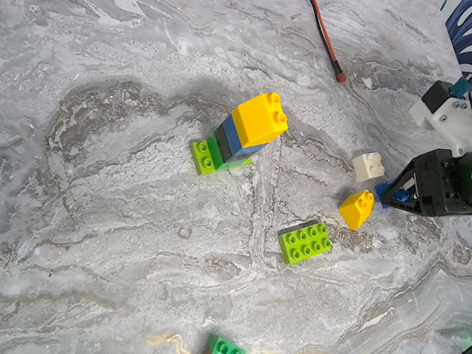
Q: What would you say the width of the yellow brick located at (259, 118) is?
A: About 0.041 m
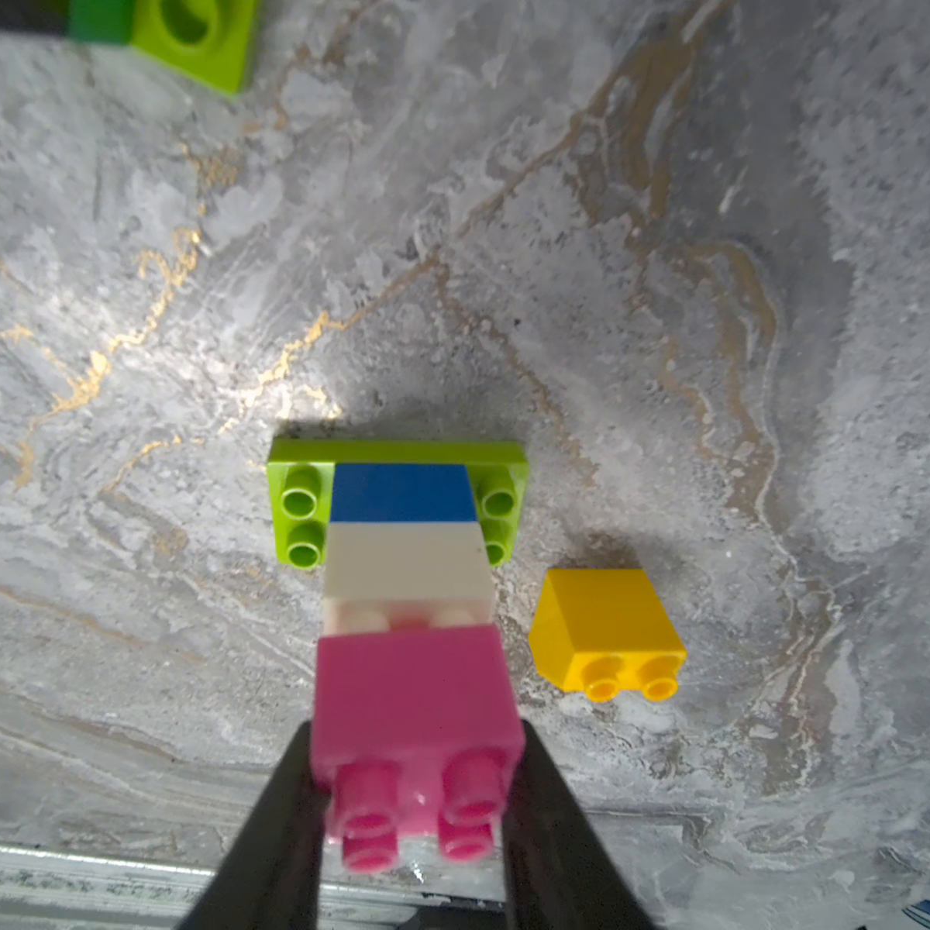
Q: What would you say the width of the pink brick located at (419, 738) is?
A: About 0.031 m
